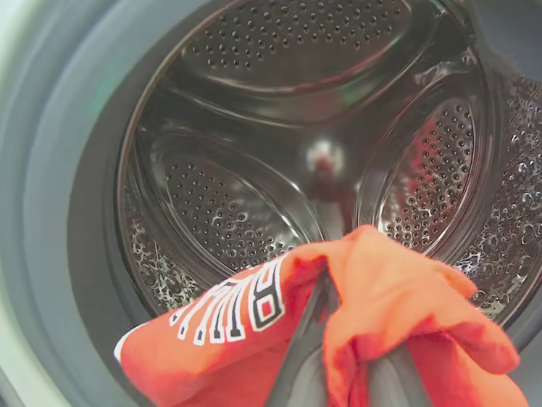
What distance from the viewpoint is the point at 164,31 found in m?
0.12

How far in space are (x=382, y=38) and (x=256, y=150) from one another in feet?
0.64

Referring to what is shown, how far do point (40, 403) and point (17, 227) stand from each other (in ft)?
0.29

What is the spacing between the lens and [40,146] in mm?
134

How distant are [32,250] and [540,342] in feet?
0.89

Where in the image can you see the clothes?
(400, 324)

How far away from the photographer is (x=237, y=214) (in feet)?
1.55

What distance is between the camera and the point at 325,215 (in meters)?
0.49

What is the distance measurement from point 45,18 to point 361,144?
0.36m

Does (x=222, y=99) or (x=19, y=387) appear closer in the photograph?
(x=19, y=387)

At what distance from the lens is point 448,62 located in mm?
375

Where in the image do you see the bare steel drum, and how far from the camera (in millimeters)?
[312, 107], 411 millimeters

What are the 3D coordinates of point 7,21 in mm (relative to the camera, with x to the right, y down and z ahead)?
(-80, -56, 124)

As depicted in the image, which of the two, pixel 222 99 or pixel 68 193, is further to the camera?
pixel 222 99

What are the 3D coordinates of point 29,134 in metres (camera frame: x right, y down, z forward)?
(-0.079, -0.023, 0.134)

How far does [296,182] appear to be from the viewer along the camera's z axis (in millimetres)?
479

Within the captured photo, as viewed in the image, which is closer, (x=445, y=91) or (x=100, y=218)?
(x=100, y=218)

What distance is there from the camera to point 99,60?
0.409ft

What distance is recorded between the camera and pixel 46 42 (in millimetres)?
124
